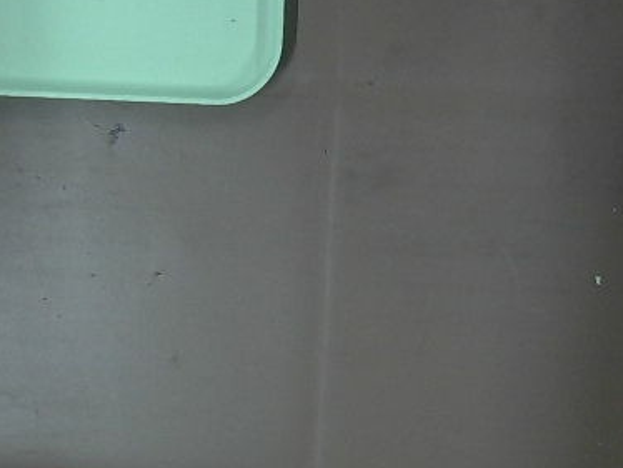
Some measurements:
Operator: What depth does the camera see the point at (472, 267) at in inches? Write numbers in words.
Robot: Eighteen inches
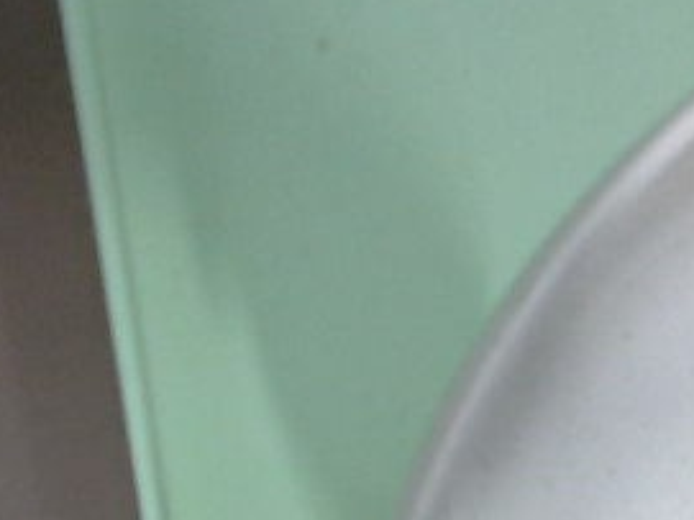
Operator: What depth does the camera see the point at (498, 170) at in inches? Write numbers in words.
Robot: Nine inches
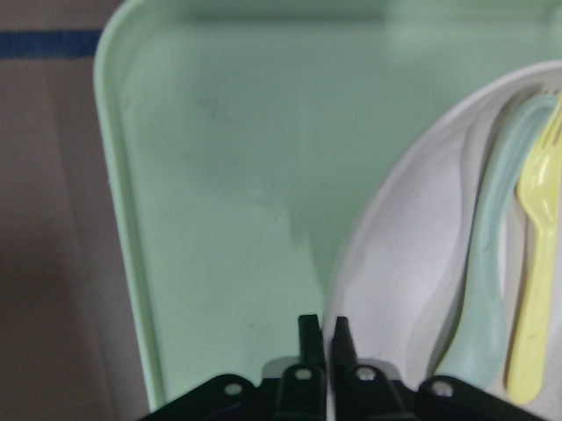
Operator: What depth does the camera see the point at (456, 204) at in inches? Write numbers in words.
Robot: Seven inches
